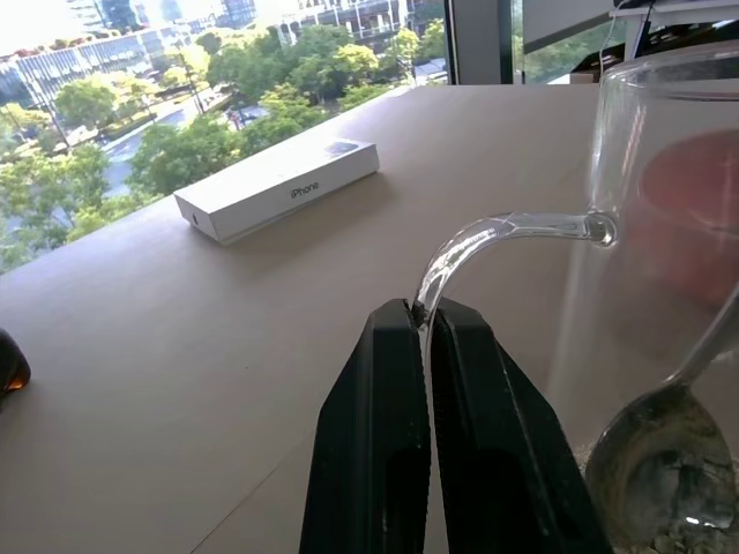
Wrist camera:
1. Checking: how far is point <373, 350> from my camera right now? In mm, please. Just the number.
73
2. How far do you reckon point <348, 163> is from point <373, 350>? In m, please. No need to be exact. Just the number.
0.37
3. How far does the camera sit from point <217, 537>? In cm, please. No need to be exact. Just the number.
15
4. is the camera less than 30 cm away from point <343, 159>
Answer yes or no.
no
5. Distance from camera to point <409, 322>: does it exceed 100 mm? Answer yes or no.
no
